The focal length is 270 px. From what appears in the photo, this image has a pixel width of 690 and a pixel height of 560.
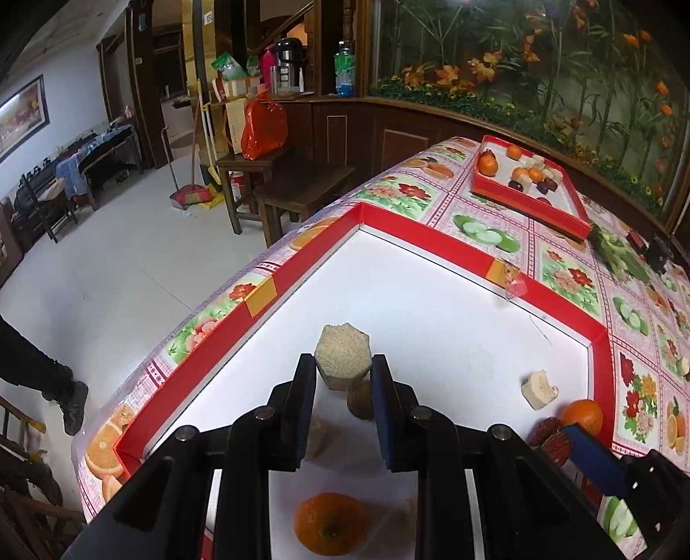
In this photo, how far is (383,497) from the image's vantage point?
0.331 feet

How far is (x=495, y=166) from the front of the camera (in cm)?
37.4

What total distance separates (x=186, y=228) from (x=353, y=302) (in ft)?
5.944

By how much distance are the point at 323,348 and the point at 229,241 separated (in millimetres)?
1549

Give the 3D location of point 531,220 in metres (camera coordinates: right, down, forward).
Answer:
(0.266, -0.088, 0.311)

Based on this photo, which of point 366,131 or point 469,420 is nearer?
point 469,420

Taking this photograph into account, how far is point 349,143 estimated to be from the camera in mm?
1291

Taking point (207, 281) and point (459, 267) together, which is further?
point (207, 281)

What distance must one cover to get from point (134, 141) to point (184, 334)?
12.204 feet

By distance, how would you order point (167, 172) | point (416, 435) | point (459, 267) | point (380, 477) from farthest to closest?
point (167, 172) > point (459, 267) > point (380, 477) > point (416, 435)

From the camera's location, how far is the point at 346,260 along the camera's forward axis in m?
0.219

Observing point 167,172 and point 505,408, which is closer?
point 505,408

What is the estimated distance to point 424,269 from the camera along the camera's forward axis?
21.6cm

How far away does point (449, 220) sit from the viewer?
287 mm

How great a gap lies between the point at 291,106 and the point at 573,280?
1.363m

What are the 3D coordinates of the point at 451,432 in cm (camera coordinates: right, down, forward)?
(3.2, 4.5, 6.6)

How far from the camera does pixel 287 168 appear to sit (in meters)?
1.174

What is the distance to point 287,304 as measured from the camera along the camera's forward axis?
0.608ft

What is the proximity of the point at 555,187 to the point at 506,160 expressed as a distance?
0.125 m

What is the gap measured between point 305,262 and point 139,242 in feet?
6.438

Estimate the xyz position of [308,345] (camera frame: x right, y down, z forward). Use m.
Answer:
(-0.023, 0.041, 0.164)

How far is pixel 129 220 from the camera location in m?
1.730

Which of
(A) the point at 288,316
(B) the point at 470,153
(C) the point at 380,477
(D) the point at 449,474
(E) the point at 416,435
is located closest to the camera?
(D) the point at 449,474
